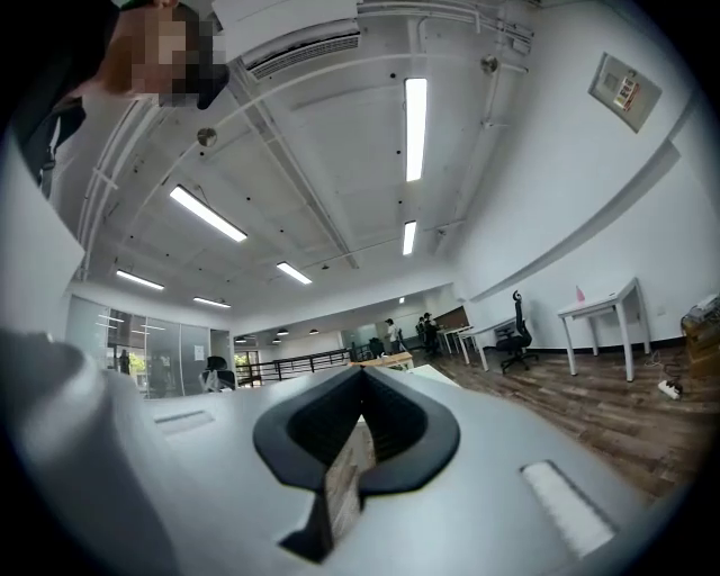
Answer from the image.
how far is pixel (362,199) from pixel (245,219) in real life
(in feet) Answer: 7.4 ft.
Need to know if pixel (366,277) is further from the camera than pixel (325,201). Answer: Yep.
In this picture, how far from the camera is pixel (245,219) in feet? Answer: 9.0 ft.
I need the actual distance from pixel (497,230) to pixel (366,277), not the on-screen one. (in feet) Answer: 11.7 ft.
Could you tell me how far apart pixel (470,164) and pixel (325,201) really are in feet? Answer: 7.9 ft.
Camera distance of pixel (278,282) in feet? Answer: 17.9 ft.
What's the depth to pixel (497,230) in feet? Answer: 7.9 ft.
please estimate depth for pixel (362,199)
(in feet) Answer: 9.3 ft.
